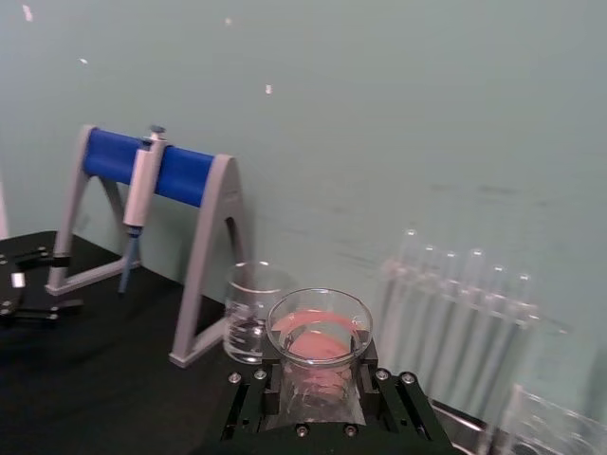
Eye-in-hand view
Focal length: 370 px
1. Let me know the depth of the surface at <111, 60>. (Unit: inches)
The camera is 25.7 inches from the surface at <111, 60>.
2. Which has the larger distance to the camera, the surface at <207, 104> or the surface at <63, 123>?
The surface at <63, 123> is the farther one.
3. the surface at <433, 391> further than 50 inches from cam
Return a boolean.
False
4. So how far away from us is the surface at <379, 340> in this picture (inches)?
I'd estimate 19.7 inches.
